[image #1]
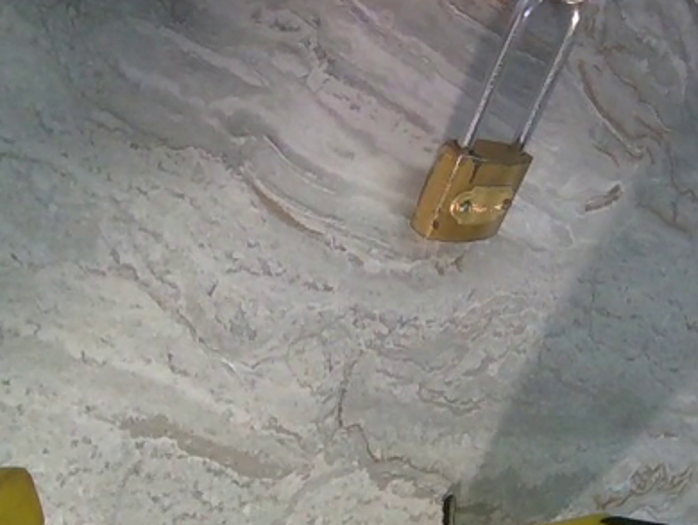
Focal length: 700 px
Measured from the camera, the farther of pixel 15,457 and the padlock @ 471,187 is the padlock @ 471,187.
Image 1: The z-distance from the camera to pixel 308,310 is 17.6 cm.
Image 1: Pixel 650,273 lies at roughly 27.8 cm from the camera.
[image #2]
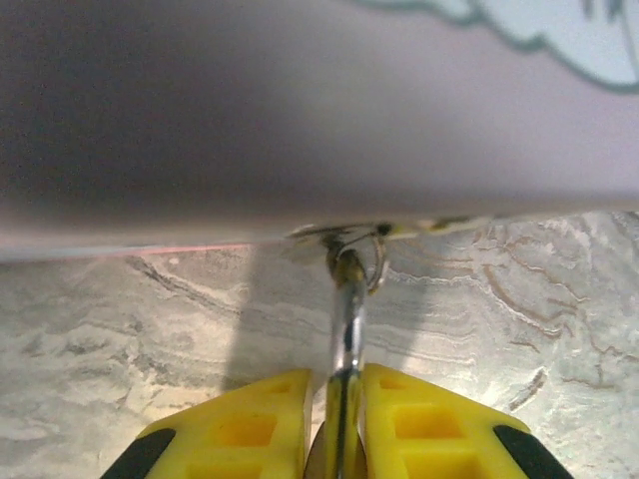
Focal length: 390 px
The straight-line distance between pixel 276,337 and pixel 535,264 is 11.4 cm.
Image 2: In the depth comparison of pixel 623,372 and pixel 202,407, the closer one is pixel 202,407.
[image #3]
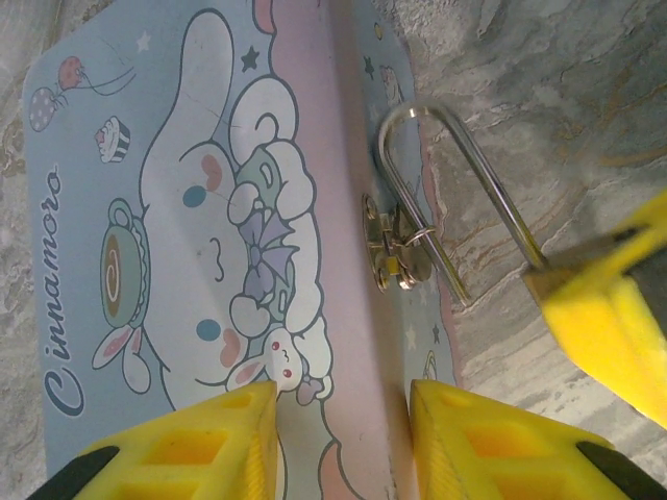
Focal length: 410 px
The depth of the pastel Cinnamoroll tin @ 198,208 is 10.8 cm.
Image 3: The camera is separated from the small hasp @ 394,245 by 9.8 cm.
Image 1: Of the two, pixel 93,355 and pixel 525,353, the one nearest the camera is pixel 93,355.
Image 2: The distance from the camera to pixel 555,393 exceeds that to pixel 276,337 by 5.8 cm.
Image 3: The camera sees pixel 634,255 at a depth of 6.0 cm.
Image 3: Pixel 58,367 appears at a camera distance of 13.9 cm.
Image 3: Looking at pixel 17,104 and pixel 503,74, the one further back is pixel 17,104.
